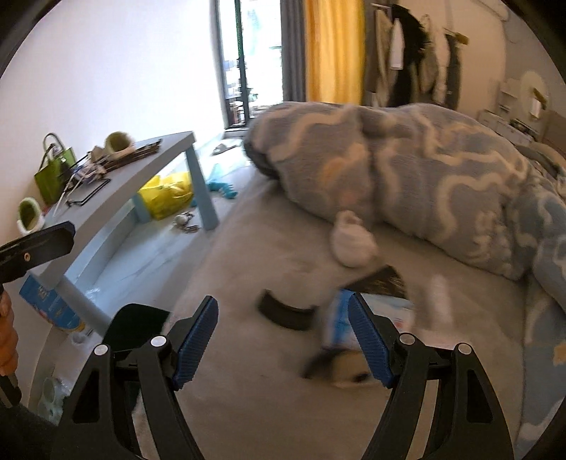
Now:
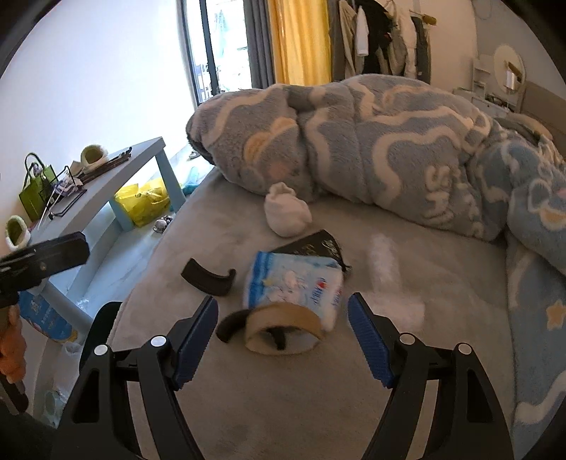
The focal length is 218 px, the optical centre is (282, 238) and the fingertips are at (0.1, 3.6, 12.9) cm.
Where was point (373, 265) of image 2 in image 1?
[434, 306]
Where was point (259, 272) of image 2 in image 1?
[342, 310]
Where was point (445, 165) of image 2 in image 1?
[492, 211]
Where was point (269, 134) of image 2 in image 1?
[346, 160]
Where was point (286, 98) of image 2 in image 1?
[357, 122]
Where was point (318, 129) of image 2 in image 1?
[390, 162]
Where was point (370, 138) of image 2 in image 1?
[434, 178]
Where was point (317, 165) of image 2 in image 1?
[385, 197]
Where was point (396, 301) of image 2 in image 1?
[452, 339]
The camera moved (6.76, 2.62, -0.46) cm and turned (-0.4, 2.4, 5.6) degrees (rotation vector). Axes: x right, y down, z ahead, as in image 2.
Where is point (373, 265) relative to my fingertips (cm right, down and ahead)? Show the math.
In image 1: (434, 306)
Lens distortion: too large to triangulate
Depth ≈ 18.1 cm
Right of the camera ≈ 8.1 cm
Down from the camera ≈ 2.4 cm
From the fingertips = (right, down, depth) - fingertips = (8.1, 2.4, 18.1) - (0.1, 3.6, 12.9) = (8.0, -1.2, 5.2) cm
If I closed now, would that point be between the fingertips? no
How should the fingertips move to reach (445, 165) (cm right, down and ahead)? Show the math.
In image 1: (492, 211)
Lens distortion: too large to triangulate
Depth ≈ 20.7 cm
Right of the camera ≈ 20.7 cm
Down from the camera ≈ -9.3 cm
From the fingertips = (right, down, depth) - fingertips = (20.7, -9.3, 20.7) - (0.1, 3.6, 12.9) = (20.6, -12.9, 7.8) cm
If I closed now, would that point be between the fingertips? no
